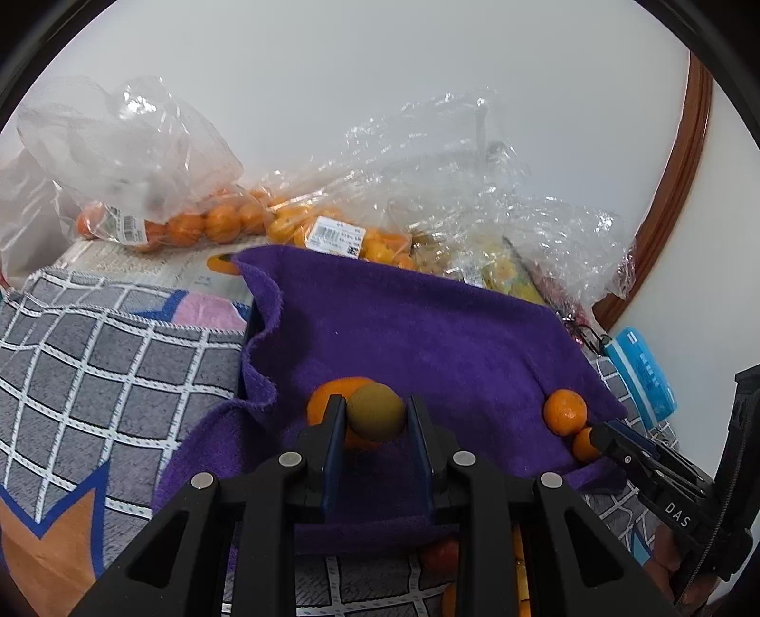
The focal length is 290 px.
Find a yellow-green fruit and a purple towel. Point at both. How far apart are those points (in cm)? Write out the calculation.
Yellow-green fruit: at (375, 412), depth ≈ 11.1 cm
Purple towel: at (484, 356), depth ≈ 25.9 cm
Gap in the image plane ≈ 10.2 cm
Depth gap = 25.9 − 11.1 = 14.8 cm
Total distance = √(gap in the image plane² + depth gap²) = √(10.2² + 14.8²) = 18.0 cm
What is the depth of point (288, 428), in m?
0.149
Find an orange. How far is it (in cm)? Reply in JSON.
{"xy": [565, 414], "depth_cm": 19.8}
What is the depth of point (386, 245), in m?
0.290
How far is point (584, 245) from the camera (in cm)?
28.1
